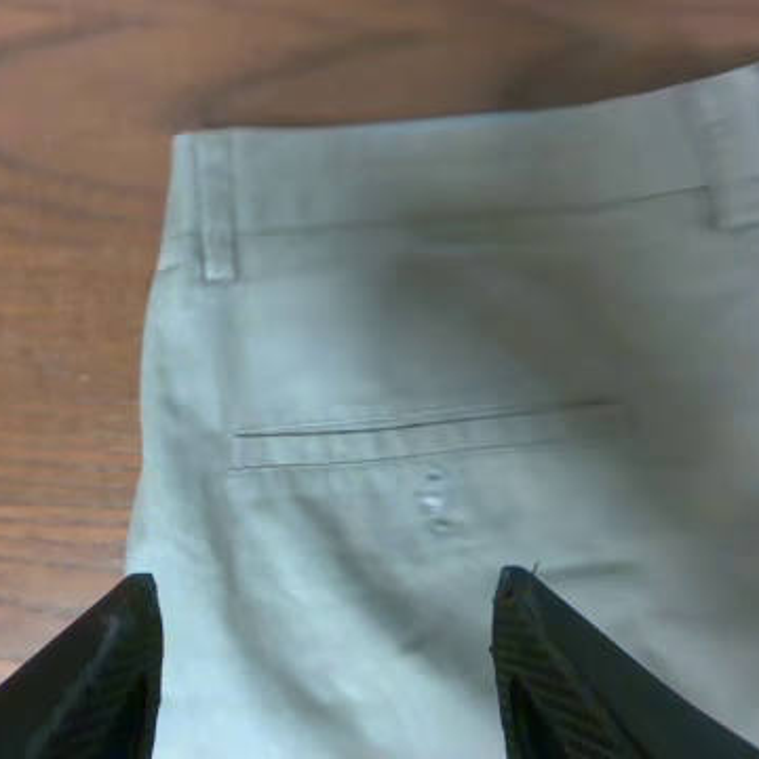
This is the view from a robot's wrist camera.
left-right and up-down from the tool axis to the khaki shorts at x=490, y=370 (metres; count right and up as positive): [+0.059, -0.029]
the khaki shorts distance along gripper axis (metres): 0.155
